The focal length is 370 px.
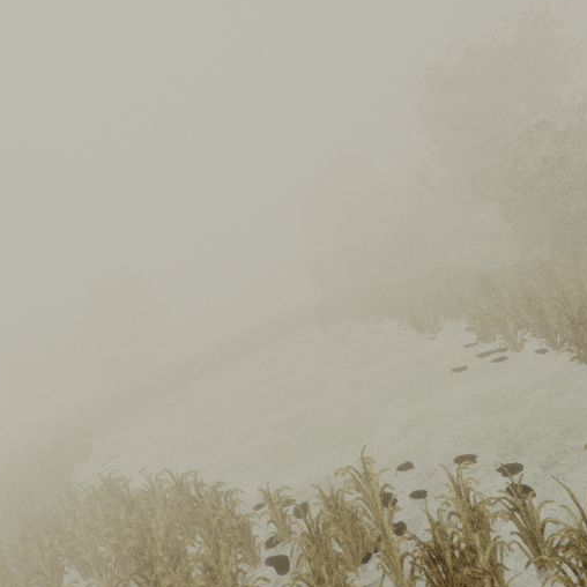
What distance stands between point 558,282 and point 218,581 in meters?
14.3

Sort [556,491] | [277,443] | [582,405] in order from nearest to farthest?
[556,491] < [582,405] < [277,443]

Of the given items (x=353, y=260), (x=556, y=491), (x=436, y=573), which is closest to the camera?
(x=436, y=573)

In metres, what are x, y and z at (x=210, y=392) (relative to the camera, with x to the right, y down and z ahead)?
(-5.90, 7.04, 25.92)

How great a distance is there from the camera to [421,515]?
7716 mm

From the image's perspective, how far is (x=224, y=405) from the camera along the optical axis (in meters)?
21.7

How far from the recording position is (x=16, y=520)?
14714 mm

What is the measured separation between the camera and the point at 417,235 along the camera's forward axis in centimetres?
3467

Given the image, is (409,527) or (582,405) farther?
(582,405)

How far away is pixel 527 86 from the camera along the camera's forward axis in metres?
22.9

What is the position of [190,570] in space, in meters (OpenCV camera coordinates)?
(-1.75, 4.66, 6.09)

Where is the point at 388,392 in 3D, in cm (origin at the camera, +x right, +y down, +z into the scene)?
(369, 388, 1458)

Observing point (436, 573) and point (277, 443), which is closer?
point (436, 573)

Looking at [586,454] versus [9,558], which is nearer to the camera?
[586,454]

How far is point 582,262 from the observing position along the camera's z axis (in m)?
13.5

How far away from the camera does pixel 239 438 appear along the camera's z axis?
1594 centimetres

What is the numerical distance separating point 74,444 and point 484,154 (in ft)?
94.5

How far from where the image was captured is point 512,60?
22616mm

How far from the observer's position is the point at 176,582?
5.83 metres

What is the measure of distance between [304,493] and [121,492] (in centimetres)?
486

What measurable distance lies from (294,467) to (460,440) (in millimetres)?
5068
